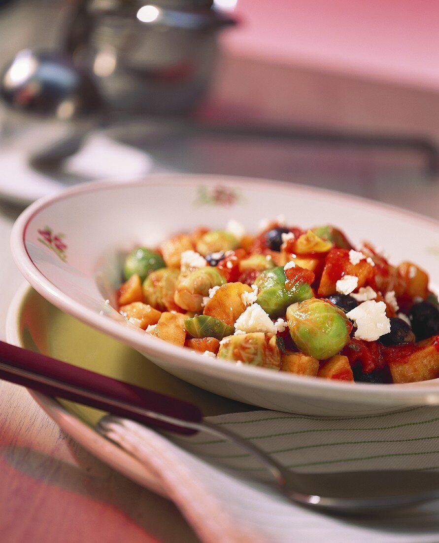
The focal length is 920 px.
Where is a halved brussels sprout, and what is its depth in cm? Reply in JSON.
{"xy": [318, 328], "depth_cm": 40.0}
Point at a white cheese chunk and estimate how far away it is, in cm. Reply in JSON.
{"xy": [370, 320], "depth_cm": 42.1}
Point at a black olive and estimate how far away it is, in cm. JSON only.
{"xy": [397, 333], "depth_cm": 43.4}
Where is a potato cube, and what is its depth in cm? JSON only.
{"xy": [227, 302], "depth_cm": 43.2}
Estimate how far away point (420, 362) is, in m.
0.418
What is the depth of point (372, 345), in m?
0.423
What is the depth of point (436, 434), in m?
0.399
